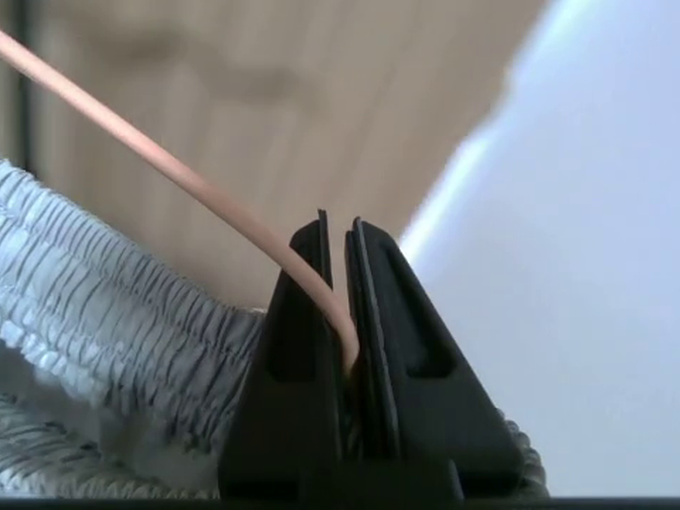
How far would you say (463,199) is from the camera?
0.931 metres

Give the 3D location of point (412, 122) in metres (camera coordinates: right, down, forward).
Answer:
(0.131, -0.239, 0.840)

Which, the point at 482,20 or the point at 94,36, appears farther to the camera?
the point at 482,20

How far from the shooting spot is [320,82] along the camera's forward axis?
72.8 cm

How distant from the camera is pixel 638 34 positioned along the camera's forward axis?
689mm

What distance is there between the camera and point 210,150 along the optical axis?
732 mm

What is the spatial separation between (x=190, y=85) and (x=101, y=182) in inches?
7.90

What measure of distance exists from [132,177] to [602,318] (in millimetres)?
796

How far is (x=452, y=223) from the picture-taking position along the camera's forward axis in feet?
3.140

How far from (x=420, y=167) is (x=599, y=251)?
0.353m

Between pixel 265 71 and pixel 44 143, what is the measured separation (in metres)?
0.321

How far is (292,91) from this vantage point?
0.717m

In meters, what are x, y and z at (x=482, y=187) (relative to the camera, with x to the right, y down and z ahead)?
(0.272, -0.129, 0.901)

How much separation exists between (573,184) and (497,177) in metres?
0.131

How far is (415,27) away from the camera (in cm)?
69.8

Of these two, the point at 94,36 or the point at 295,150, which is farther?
the point at 295,150

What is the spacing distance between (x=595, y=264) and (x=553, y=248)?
0.071 meters

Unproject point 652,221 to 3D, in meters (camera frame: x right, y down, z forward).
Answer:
(0.471, -0.050, 0.721)

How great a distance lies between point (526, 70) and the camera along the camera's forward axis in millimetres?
802

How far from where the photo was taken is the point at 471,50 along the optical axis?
2.481ft

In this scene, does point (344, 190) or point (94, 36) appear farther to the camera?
point (344, 190)
